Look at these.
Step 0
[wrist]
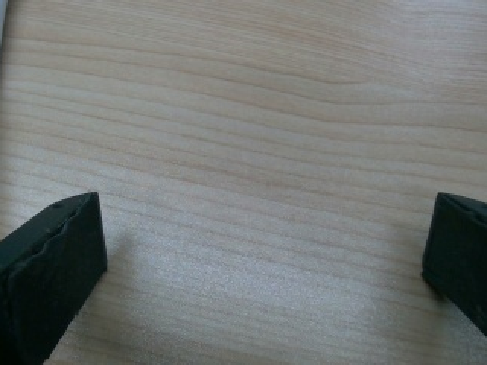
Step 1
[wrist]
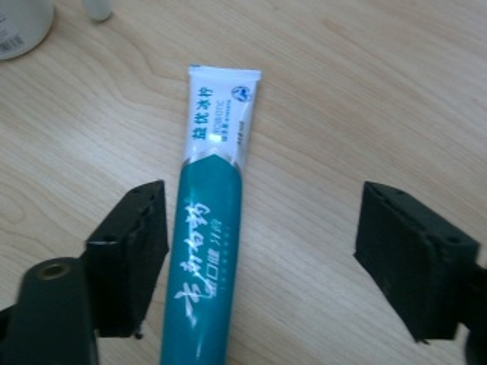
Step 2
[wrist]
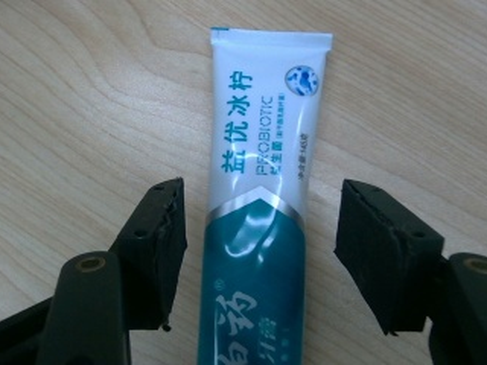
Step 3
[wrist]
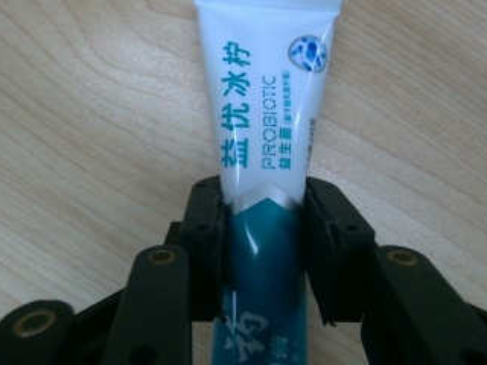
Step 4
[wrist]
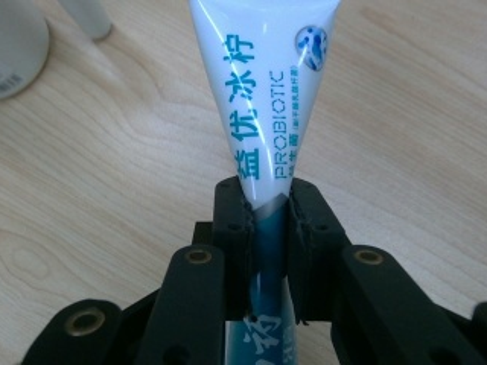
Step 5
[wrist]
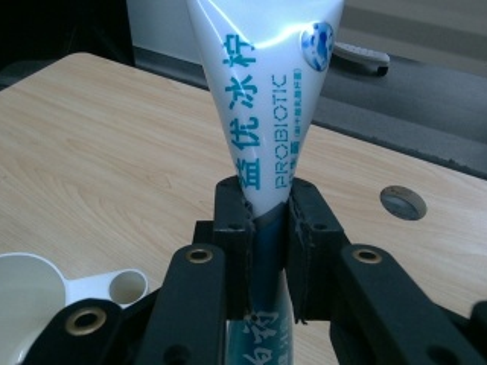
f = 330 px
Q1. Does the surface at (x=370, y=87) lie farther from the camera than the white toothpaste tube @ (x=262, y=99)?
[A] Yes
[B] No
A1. A

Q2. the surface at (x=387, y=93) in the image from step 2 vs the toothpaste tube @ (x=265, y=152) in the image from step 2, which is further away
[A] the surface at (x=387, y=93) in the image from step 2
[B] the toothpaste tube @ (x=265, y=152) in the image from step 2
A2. A

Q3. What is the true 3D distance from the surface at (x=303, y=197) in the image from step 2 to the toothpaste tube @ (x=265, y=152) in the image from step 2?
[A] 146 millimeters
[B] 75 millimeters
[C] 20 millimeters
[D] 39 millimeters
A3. C

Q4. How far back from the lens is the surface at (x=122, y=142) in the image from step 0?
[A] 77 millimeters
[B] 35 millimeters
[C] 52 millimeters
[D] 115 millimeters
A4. D

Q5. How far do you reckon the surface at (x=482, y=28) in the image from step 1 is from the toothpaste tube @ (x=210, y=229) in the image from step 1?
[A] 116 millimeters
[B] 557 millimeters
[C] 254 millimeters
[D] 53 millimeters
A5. C

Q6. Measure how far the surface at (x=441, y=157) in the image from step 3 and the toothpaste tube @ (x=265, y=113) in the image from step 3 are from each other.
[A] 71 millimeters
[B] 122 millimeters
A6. A

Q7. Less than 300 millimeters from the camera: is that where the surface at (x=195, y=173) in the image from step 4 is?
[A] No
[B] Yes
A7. B

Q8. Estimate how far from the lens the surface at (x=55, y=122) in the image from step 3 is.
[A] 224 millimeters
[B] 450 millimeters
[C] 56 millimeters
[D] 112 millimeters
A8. D

